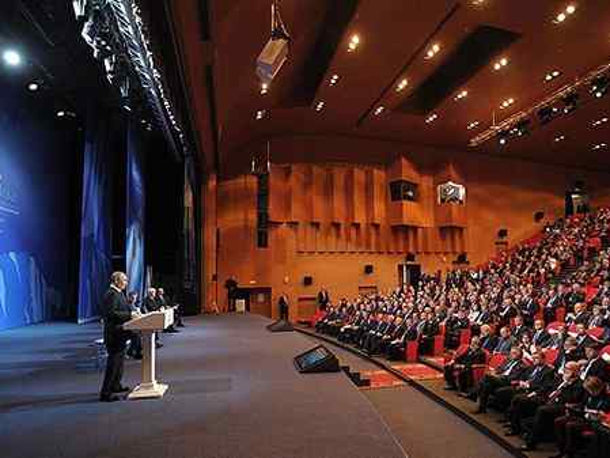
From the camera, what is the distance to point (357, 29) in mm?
8835

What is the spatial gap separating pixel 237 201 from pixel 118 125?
4.83m

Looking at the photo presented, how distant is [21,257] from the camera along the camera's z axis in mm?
10073

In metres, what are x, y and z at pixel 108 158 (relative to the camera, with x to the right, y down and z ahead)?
(-4.94, -1.77, 12.42)

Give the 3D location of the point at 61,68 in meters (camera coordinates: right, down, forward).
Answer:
(-4.06, -2.68, 8.28)

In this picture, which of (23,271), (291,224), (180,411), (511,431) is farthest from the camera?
(291,224)

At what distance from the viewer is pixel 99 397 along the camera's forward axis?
12.7 ft

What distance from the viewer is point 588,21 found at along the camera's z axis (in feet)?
28.3

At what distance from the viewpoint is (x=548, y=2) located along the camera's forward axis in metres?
8.05

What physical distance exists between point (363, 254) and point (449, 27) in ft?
30.6

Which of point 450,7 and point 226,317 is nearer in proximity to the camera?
point 450,7

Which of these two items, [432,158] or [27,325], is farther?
[432,158]

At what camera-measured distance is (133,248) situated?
11023 mm

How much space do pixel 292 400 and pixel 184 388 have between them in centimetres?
104

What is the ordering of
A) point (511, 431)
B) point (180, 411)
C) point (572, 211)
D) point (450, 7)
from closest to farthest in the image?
1. point (180, 411)
2. point (511, 431)
3. point (450, 7)
4. point (572, 211)

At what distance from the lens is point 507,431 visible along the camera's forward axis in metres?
4.62

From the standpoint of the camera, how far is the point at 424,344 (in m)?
8.67

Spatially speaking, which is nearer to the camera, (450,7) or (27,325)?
(450,7)

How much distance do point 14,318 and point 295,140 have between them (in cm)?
1000

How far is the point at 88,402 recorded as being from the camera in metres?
3.75

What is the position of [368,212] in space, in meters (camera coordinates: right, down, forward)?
(2.25, -0.57, 17.29)

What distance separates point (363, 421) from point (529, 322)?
672cm

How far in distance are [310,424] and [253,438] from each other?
41 cm
